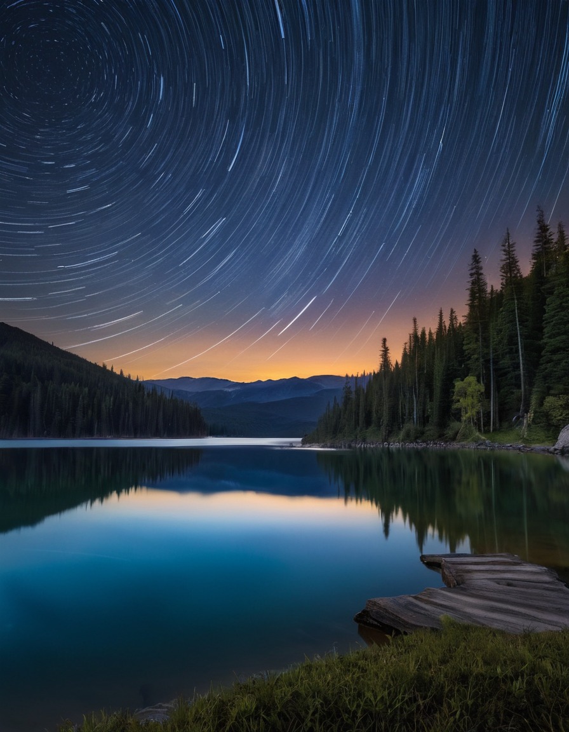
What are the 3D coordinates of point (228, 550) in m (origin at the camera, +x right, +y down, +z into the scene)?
(-2.26, 7.42, 16.94)

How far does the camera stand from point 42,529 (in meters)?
20.1

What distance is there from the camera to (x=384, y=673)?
439cm

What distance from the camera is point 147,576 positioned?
1350cm

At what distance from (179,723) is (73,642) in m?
6.25

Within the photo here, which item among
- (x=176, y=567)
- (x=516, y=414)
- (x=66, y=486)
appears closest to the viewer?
(x=176, y=567)

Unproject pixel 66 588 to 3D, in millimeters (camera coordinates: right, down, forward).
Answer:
(-6393, 6524, 12383)

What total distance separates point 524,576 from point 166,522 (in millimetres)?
17275

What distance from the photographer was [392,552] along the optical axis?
1490 centimetres

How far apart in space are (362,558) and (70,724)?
11.2 m

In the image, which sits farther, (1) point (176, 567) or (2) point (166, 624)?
(1) point (176, 567)

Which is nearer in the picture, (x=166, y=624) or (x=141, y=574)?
(x=166, y=624)

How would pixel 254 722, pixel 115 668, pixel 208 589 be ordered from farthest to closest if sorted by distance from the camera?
pixel 208 589, pixel 115 668, pixel 254 722

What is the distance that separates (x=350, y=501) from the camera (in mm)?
26453

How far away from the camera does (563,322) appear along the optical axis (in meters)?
56.9

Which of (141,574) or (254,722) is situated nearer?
(254,722)

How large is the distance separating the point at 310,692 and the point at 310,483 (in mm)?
34104

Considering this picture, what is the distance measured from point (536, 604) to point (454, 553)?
4.88m

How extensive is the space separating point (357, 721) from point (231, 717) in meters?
1.10

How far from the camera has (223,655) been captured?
25.6ft

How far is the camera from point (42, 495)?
2961 centimetres

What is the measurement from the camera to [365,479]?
1444 inches

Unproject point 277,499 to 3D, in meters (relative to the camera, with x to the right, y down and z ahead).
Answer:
(-0.51, 9.25, 29.14)
